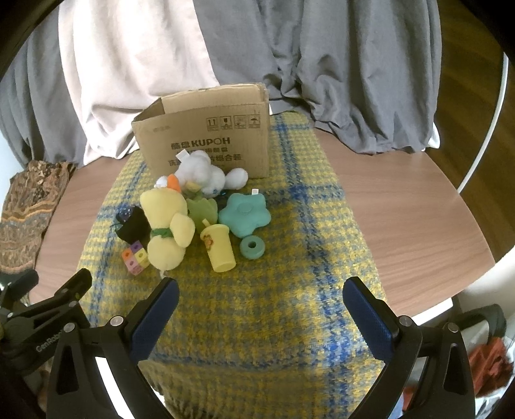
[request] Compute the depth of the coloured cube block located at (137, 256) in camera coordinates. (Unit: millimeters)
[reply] Approximately 255 mm
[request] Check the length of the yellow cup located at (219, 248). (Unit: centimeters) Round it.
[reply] Approximately 6 cm
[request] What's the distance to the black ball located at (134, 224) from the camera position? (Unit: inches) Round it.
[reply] Approximately 10 in
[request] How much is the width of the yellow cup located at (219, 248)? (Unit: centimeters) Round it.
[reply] Approximately 3 cm
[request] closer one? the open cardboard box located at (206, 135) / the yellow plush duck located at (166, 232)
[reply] The yellow plush duck
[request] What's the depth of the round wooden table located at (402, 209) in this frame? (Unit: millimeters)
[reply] Approximately 331 mm
